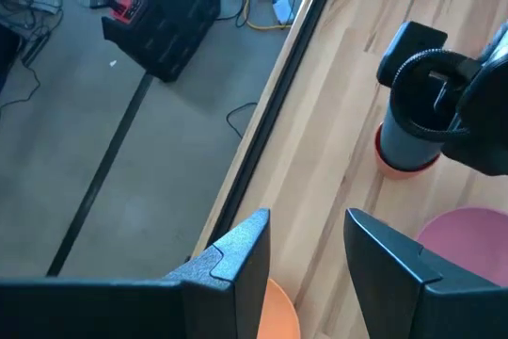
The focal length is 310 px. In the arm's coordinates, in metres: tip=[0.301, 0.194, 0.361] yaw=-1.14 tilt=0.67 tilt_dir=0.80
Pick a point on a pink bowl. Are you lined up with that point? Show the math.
Pink bowl: pixel (472, 235)
Spot straight below the gripper: (354, 249)
Offset right in the image ≈ 0.153 m
Offset up in the image ≈ 0.016 m
Image right, in the arm's axes = (cos(yaw), sin(yaw)) = (cos(-1.14), sin(-1.14)) = (0.418, -0.909)
Image up, in the arm's axes = (-sin(yaw), cos(yaw)) = (0.909, 0.418)
Move = offset right × image right + offset up × image up = 0.153 × (0.418, -0.909) + 0.016 × (0.909, 0.418) = (0.078, -0.132) m
New position = tip + move = (0.301, 0.194) + (0.078, -0.132) = (0.379, 0.062) m
Distance to move = √(0.078² + (-0.132)²) = 0.153 m
Lined up (within 0.02 m)? 0.153 ≥ 0.02, so no
